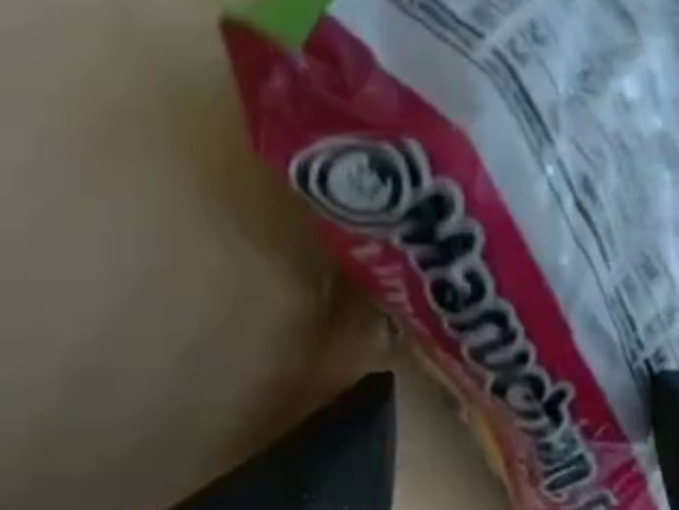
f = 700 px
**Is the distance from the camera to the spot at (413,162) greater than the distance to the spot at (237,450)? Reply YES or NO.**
NO.

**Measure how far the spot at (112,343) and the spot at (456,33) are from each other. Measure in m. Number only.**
0.057

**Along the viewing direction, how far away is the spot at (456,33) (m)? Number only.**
0.082

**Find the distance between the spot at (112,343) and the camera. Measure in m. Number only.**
0.093

